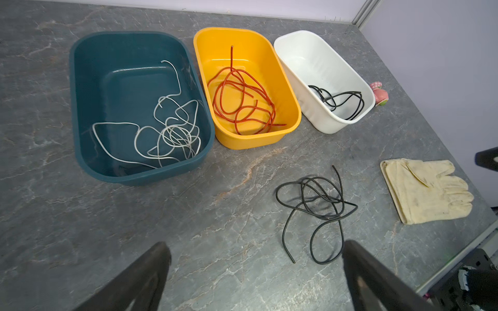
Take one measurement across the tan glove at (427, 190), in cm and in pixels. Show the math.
Actual size ~ 13.3 cm
Endpoints: (424, 162), (432, 220)
Apparent size = sqrt((432 - 424)**2 + (220 - 162)**2) = 59 px
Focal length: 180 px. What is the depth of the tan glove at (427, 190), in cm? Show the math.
Distance from the camera = focal length * actual size / apparent size = 180 * 13.3 / 59 = 40.6 cm
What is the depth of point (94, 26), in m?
0.362
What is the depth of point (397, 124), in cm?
49.1
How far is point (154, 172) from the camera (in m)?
0.215
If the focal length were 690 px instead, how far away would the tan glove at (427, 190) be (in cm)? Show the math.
Distance from the camera = focal length * actual size / apparent size = 690 * 13.3 / 59 = 155.5 cm
